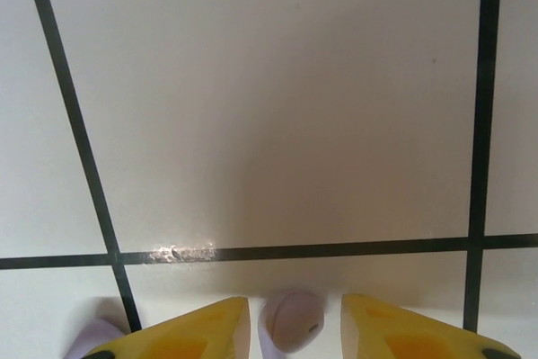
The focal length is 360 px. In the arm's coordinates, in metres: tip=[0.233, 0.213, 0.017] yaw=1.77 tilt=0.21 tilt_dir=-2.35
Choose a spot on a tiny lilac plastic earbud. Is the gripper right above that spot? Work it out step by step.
Tiny lilac plastic earbud: pixel (289, 326)
Spot straight below the gripper: (296, 308)
Error right in the image ~ -0.002 m
Error up in the image ~ -0.005 m
Image right, in the arm's axes = (cos(yaw), sin(yaw)) = (cos(1.77), sin(1.77)) = (-0.198, 0.980)
Image up, in the arm's axes = (-sin(yaw), cos(yaw)) = (-0.980, -0.198)
Move = error right * image right + error up * image up = -0.002 * (-0.198, 0.980) + (-0.005) * (-0.980, -0.198) = (0.005, -0.001) m
Target = tip + move = (0.233, 0.213) + (0.005, -0.001) = (0.238, 0.212) m
Distance to move = sqrt(0.005**2 + (-0.001)**2) = 0.005 m
Lined up (within 0.02 m)? 0.005 < 0.02, so yes
